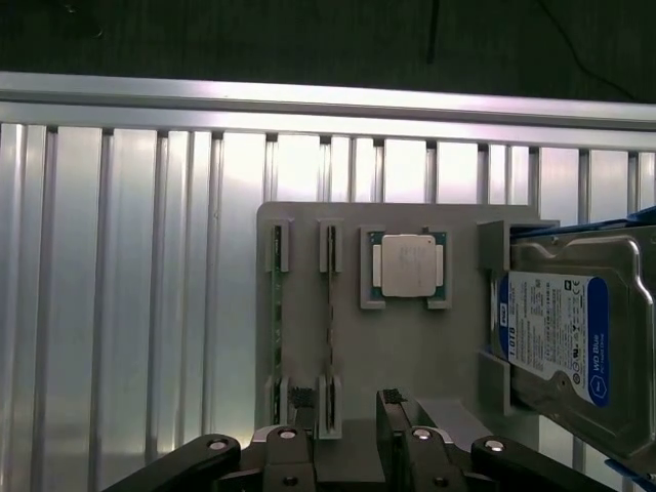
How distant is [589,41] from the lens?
1223 millimetres

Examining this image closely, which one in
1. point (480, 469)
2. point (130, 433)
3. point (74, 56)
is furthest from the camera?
point (74, 56)

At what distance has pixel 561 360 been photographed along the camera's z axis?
208 mm

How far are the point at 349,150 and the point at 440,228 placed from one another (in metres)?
0.088

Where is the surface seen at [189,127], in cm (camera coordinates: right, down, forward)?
(-10.1, -9.1, 29.5)

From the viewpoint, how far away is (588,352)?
188 mm

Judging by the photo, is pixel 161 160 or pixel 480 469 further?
pixel 161 160

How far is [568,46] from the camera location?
1.217m

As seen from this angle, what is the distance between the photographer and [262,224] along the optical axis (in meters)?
0.290

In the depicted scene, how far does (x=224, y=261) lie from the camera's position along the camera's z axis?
29.2 centimetres

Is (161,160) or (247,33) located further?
(247,33)

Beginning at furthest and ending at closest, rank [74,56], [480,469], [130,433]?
[74,56]
[130,433]
[480,469]

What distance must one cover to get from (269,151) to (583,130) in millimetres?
243

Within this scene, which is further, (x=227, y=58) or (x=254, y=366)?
(x=227, y=58)

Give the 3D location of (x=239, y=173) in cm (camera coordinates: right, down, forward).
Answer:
(-6.4, -5.6, 29.6)

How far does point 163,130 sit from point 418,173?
19.2cm

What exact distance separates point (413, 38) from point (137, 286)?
1.177m

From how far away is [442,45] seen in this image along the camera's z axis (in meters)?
1.190

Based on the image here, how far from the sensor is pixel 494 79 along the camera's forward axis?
119.5cm

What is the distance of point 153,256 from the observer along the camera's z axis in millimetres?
292

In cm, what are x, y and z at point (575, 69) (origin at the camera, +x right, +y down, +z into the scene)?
(75.6, -55.3, 121.4)

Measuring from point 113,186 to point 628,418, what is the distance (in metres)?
0.328

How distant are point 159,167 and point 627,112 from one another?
0.361m
